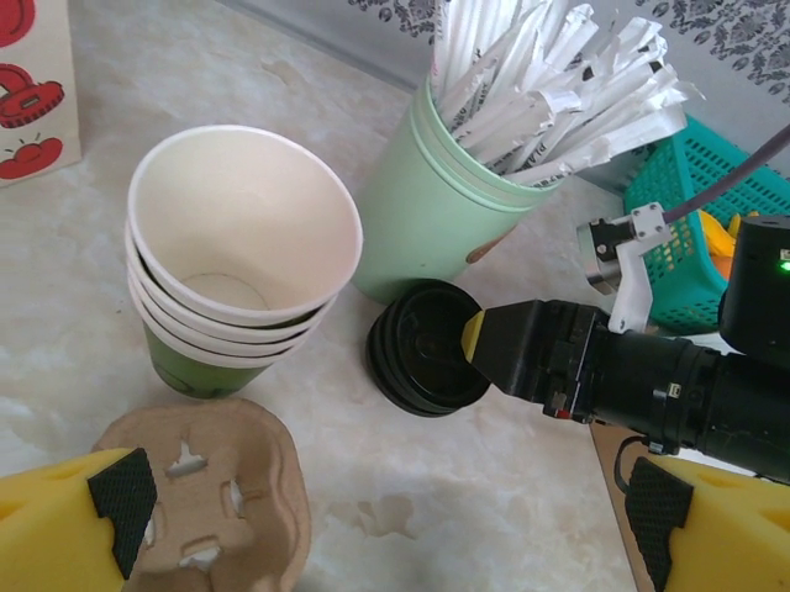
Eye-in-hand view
Question: closer to the fingers: the mint-green cup at x=435, y=209 or the top cup at x=245, y=225
Answer: the top cup

Question: The cream paper bag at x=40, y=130 — how far ahead of the fingertips along the approach axis (m)? A rough figure will do.
Answer: 0.23 meters

Question: The gripper needs to line up with the cream paper bag; what side-to-side move does that take (m)? A rough figure will do.
Answer: left: 0.21 meters

Question: Must the end effector translate rightward to align with the black lid at x=421, y=369?
Answer: yes

Question: what correction lines the end effector up with the brown cup carrier? horizontal and vertical
Give it in m. A rough figure will do.
Answer: left: 0.09 meters, then down: 0.16 meters

Question: Which direction along the image's vertical axis must the gripper shift to point at the cream paper bag?
Answer: up

